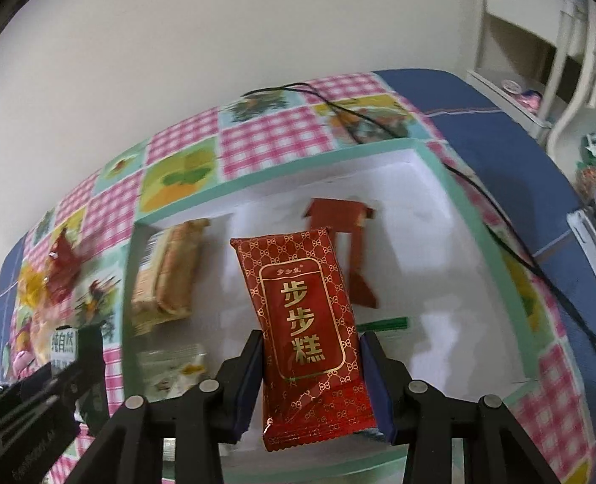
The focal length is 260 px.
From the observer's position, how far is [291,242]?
14.1cm

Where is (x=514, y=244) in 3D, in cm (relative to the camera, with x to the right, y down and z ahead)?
(19.8, -0.4, 17.9)

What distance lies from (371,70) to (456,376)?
0.478 metres

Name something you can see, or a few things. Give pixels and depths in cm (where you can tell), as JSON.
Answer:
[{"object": "black cable", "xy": [542, 274]}, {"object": "small dark red packet", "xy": [347, 224], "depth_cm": 18.3}, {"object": "pale packet", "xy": [174, 364], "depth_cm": 16.1}, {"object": "tan wafer packet", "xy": [166, 275], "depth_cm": 17.4}]

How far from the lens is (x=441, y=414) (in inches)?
2.14

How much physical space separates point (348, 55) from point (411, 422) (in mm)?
487

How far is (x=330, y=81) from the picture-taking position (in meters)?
0.357

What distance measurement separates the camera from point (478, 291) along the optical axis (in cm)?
16.2

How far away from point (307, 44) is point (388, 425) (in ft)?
1.537

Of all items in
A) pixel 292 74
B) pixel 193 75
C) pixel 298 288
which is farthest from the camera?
pixel 292 74

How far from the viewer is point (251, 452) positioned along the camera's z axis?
0.134 metres

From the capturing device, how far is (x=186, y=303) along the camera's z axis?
18.4 centimetres

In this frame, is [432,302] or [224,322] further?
[224,322]

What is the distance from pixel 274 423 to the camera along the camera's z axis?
0.092 meters

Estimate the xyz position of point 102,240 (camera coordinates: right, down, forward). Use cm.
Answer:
(-25.7, -1.0, 27.1)

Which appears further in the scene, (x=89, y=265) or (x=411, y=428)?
(x=89, y=265)

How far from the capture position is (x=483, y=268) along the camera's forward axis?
0.533 feet

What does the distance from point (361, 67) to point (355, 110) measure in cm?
16.8
